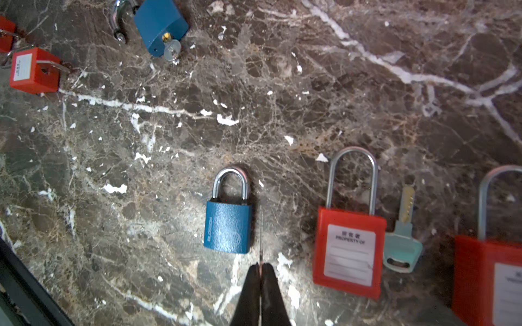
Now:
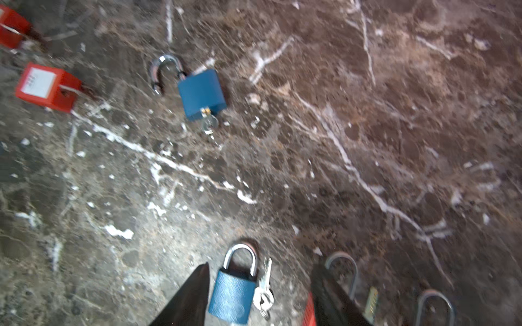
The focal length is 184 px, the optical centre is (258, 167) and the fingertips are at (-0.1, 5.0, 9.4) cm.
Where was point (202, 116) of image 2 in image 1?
[163, 44]
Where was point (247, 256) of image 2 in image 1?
[238, 182]
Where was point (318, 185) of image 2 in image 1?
[309, 79]
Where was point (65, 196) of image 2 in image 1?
[69, 167]
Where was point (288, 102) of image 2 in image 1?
out of view
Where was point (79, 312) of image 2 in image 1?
[98, 267]
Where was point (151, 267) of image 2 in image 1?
[148, 216]
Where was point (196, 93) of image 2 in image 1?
[151, 20]
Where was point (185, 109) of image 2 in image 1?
[145, 43]
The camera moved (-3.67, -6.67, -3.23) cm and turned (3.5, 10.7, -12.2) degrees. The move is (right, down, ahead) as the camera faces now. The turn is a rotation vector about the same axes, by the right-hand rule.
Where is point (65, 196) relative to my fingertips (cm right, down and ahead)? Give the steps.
Match in image 1: (69, 167)
Lens distortion: small
With the camera's turn undone = (69, 167) rotated by (-3.5, -10.7, 12.2) degrees = (-13, 125)
Parallax in x = -13 - 65 = -78 px
Pixels from centre = -13 - 258 = -271 px
Depth = (focal length × move right - pixels from centre × move ahead) / parallax = (184 × (-3.67) - (-271) × (-3.23)) / (-78) = (-675.28 - 875.33) / (-78) = -1550.61 / (-78) = 19.9 cm
Right of the camera ≈ -21.0 cm
Down from the camera ≈ 2.9 cm
Offset = (right, down, depth) - fingertips = (-21.0, 2.9, 19.9) - (-0.1, 5.0, 9.4) = (-20.9, -2.1, 10.5) cm
Would the fingertips close on that exact spot? no
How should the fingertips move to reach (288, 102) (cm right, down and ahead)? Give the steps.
Match in image 1: out of view, so can't triangulate
Depth by eye ≈ 20.3 cm
Right of the camera ≈ 3.3 cm
Down from the camera ≈ -6.7 cm
Offset = (right, down, depth) - fingertips = (3.3, -6.7, 20.3) - (-0.1, 5.0, 9.4) = (3.4, -11.7, 10.9) cm
Would the fingertips close on that exact spot? no
